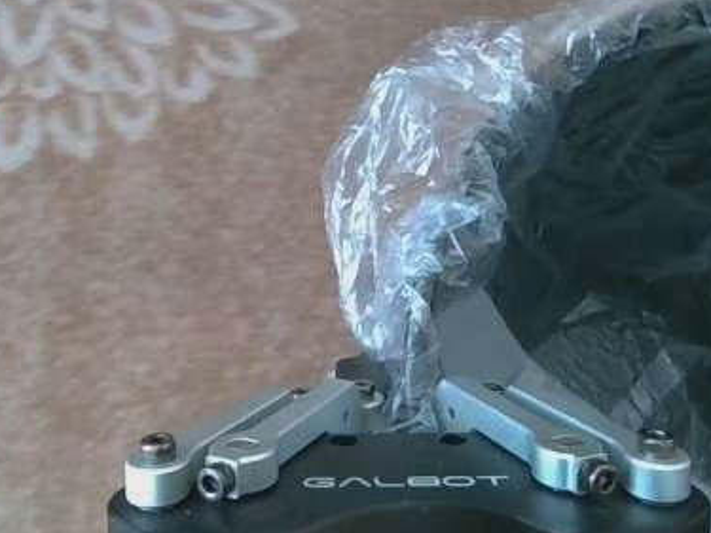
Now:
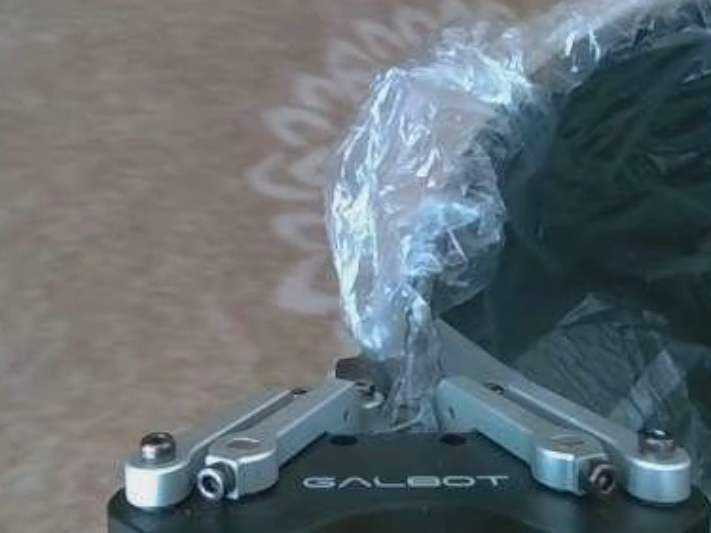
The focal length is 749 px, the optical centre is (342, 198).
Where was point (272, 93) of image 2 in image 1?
hidden
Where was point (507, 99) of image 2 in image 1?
moved
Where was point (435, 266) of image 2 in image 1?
moved
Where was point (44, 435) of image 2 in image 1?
hidden
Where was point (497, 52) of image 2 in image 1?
moved
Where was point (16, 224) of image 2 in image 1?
hidden
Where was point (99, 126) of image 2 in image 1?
hidden
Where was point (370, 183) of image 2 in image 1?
moved
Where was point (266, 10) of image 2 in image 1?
out of view
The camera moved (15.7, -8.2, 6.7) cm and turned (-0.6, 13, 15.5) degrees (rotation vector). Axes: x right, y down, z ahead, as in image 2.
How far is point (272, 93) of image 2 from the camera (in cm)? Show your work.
Match in image 1: hidden, so can't triangulate
Depth ≈ 61.5 cm
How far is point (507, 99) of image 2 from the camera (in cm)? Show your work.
Match in image 1: it moved, so can't triangulate
Depth ≈ 17.5 cm
